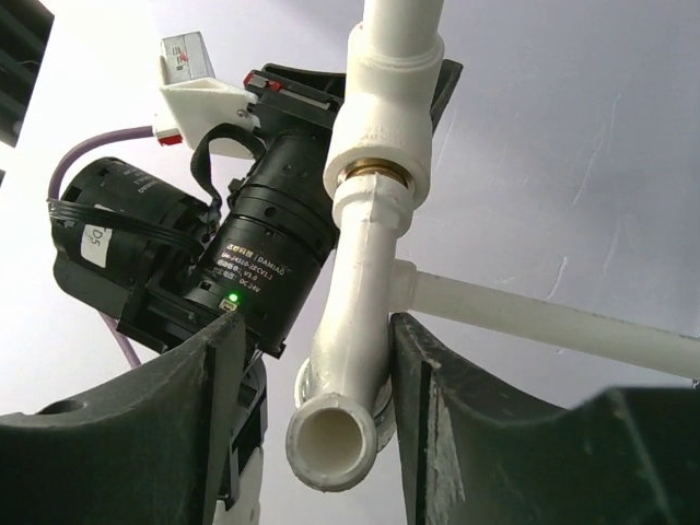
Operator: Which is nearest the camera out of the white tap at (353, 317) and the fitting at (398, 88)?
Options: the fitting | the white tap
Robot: the white tap
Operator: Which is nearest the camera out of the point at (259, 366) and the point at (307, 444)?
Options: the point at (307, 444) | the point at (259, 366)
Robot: the point at (307, 444)
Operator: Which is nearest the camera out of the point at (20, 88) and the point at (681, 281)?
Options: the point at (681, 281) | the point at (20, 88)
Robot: the point at (681, 281)
